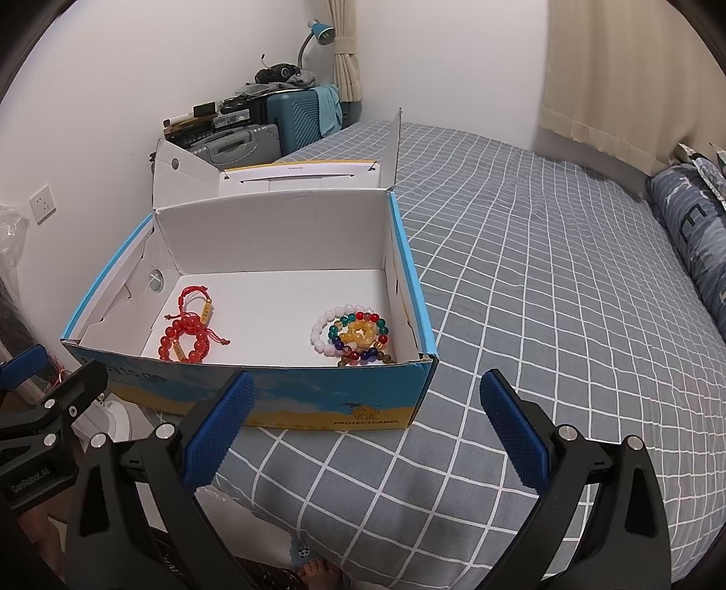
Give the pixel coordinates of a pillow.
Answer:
[699, 236]

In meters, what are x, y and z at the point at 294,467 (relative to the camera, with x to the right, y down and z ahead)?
(-0.065, 0.147, 0.200)

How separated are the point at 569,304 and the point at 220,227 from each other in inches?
20.28

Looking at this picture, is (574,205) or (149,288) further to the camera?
(574,205)

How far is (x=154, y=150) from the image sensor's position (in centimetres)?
66.6

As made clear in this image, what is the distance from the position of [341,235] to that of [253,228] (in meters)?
0.117

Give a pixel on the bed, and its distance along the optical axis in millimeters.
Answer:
[544,282], 393 millimeters

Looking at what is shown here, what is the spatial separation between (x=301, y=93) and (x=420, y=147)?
0.525m

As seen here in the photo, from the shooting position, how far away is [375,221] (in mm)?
339

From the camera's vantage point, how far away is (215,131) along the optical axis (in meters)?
0.752

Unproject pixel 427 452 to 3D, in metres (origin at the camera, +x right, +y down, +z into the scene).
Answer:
(0.049, 0.136, 0.212)

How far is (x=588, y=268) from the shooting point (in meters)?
0.435

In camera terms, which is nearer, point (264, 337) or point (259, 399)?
point (259, 399)

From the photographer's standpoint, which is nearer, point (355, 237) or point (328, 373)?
point (328, 373)

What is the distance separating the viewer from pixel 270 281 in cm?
36.7

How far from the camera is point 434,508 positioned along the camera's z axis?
17.3cm

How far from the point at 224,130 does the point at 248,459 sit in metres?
1.014

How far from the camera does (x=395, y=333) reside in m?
0.279

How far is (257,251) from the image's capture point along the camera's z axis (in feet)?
1.178
